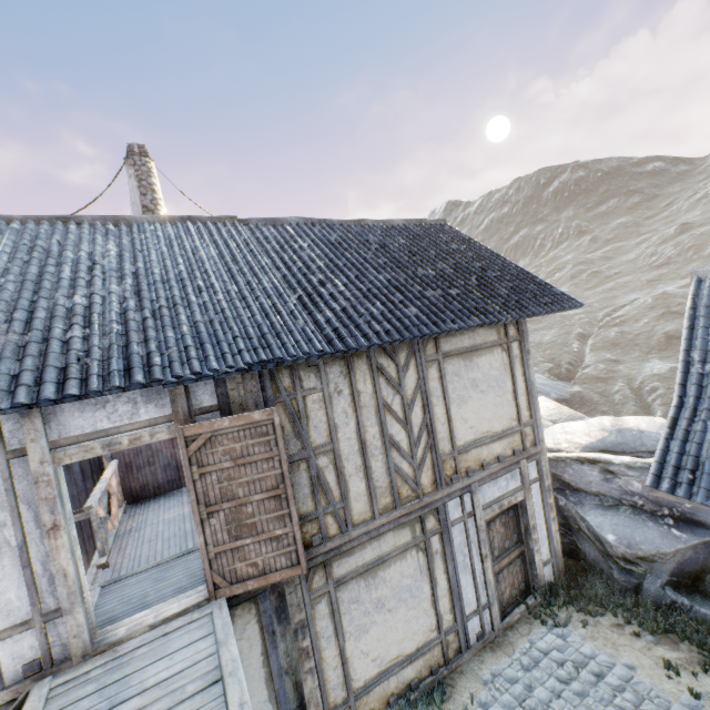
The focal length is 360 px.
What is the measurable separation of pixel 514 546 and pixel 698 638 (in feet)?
9.34

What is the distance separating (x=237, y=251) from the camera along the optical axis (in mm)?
6523

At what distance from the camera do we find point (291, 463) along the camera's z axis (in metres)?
5.00

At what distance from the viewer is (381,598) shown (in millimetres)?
5609

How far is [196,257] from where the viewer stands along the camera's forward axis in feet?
19.7

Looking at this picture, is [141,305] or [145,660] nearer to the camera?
[145,660]

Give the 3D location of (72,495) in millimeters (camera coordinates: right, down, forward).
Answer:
(-6661, 3311, 8375)

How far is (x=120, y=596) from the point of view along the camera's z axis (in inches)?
198

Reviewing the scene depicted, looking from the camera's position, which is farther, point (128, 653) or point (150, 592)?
point (150, 592)

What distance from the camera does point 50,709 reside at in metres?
3.31

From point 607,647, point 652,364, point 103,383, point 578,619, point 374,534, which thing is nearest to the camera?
point 103,383

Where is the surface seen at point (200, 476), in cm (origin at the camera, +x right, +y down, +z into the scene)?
(-189, 148, 434)

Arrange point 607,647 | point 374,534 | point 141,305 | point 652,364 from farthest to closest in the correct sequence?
point 652,364 > point 607,647 > point 374,534 > point 141,305

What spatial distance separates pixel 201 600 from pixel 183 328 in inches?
133

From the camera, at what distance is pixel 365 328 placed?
5.20 metres

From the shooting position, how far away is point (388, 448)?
18.8 feet

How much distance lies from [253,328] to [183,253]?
2.47 meters

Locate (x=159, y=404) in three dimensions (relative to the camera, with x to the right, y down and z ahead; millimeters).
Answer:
(-2379, 600, 4312)

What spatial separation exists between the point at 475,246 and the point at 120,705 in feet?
32.0

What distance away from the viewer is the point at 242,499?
4445 mm

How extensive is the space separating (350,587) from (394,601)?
0.91 m

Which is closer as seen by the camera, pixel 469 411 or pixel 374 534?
pixel 374 534

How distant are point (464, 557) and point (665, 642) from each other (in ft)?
11.5
